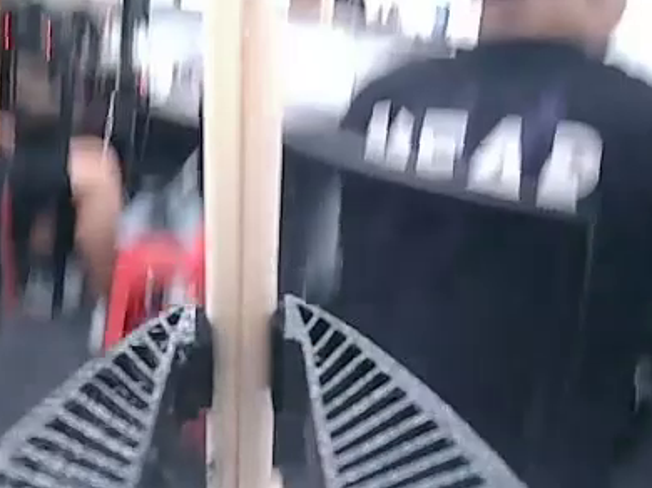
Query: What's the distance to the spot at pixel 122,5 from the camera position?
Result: 268.7 centimeters
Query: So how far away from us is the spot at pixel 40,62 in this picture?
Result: 205.2 centimeters
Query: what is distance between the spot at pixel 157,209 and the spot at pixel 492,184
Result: 132.5 centimeters
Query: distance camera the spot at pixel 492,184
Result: 70.9 centimeters
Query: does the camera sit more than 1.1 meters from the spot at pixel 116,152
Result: Yes
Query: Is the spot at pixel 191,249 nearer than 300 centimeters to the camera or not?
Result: Yes
